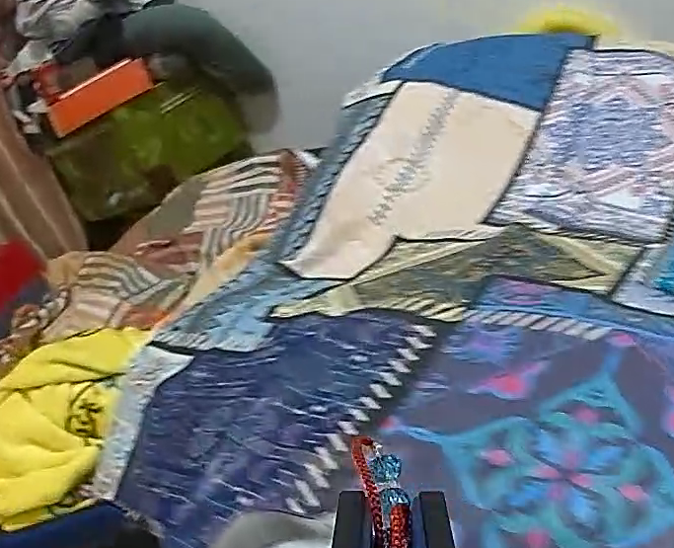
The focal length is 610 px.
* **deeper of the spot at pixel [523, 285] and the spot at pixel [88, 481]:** The spot at pixel [88, 481].
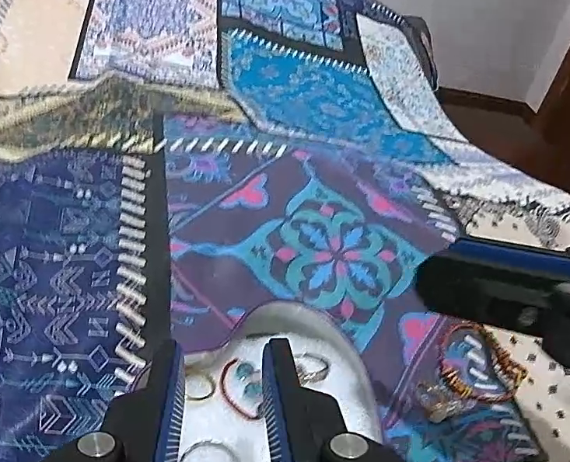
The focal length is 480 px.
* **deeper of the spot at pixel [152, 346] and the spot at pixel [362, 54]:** The spot at pixel [362, 54].
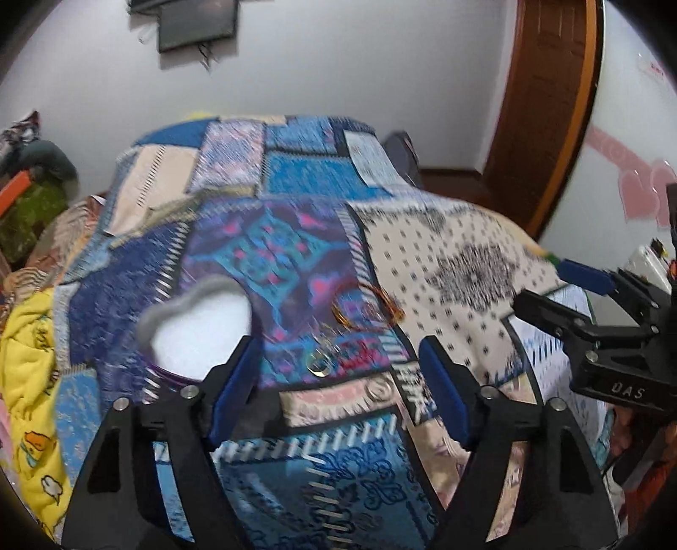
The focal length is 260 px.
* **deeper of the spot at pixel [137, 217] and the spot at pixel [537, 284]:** The spot at pixel [137, 217].
